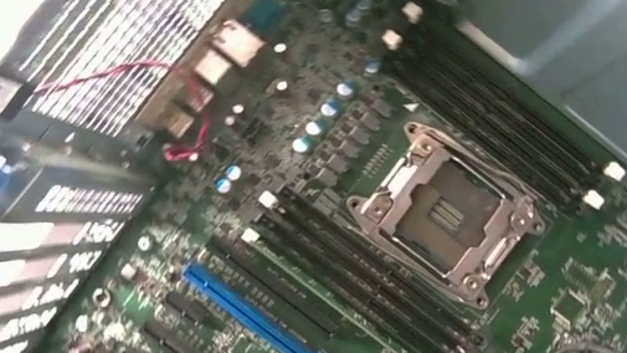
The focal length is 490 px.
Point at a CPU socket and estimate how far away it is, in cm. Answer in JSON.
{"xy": [452, 219], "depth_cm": 29.0}
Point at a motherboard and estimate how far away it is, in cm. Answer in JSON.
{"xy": [385, 210], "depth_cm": 28.4}
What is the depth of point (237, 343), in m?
0.287
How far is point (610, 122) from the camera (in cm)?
27.0
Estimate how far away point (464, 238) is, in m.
0.289
